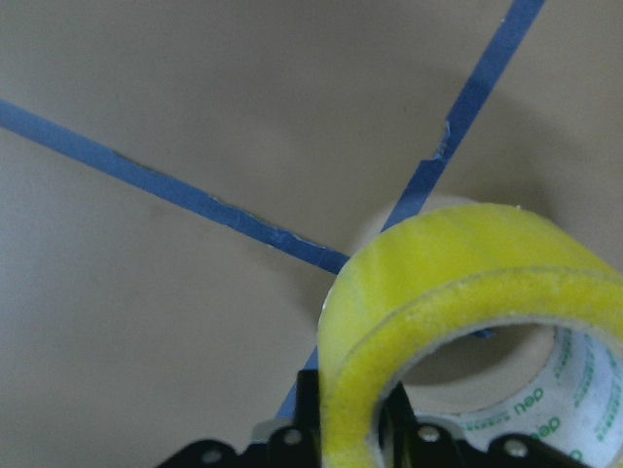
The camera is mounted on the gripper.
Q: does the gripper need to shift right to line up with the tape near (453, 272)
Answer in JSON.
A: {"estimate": true}
